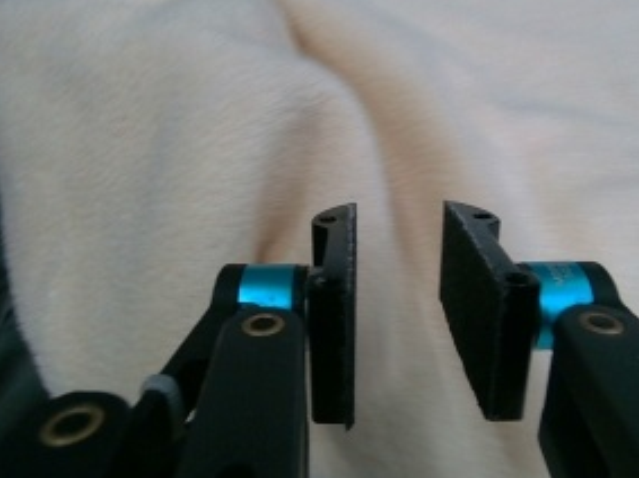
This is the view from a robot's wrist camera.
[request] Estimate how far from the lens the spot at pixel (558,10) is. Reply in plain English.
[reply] Estimated at 26.3 centimetres.
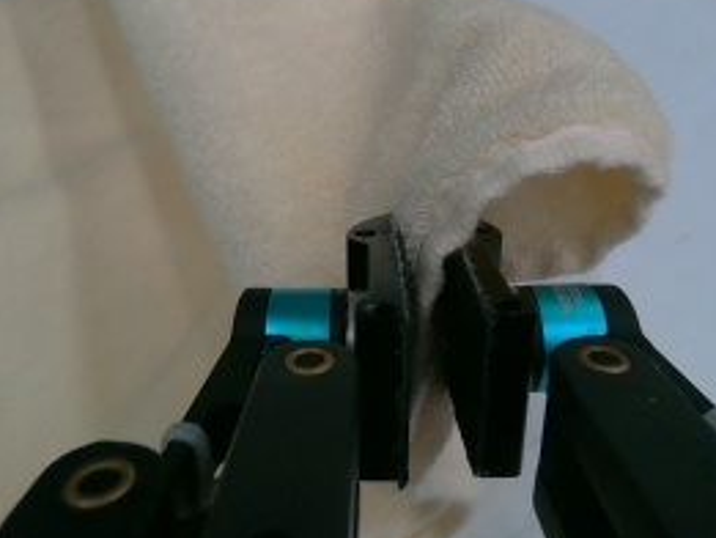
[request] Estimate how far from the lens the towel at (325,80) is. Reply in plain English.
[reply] Estimated at 17.9 centimetres.
